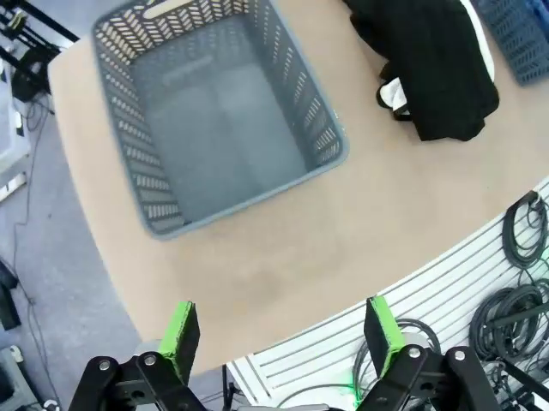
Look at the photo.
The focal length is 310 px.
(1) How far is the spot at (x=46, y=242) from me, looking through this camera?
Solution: 128 centimetres.
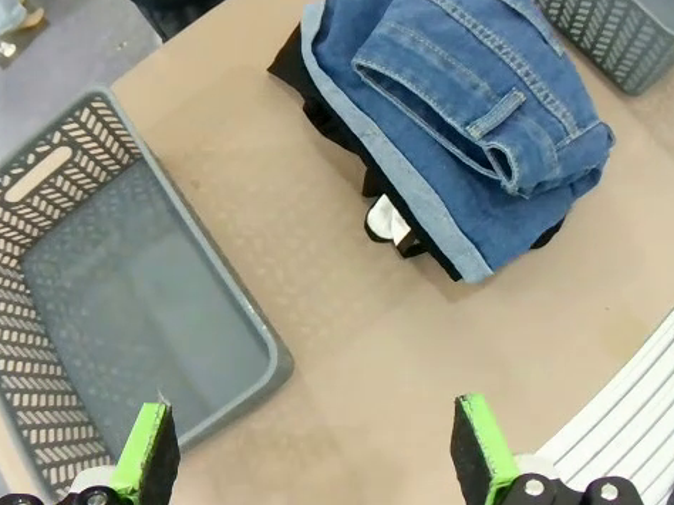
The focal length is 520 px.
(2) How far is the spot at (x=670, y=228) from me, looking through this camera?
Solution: 45 centimetres.
